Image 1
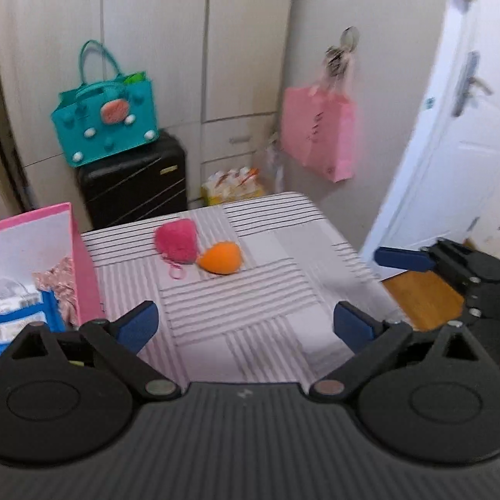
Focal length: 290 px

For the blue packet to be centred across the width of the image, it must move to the right.
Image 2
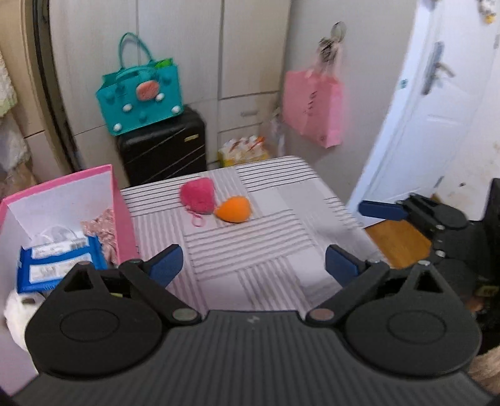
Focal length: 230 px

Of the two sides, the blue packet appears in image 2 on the left.
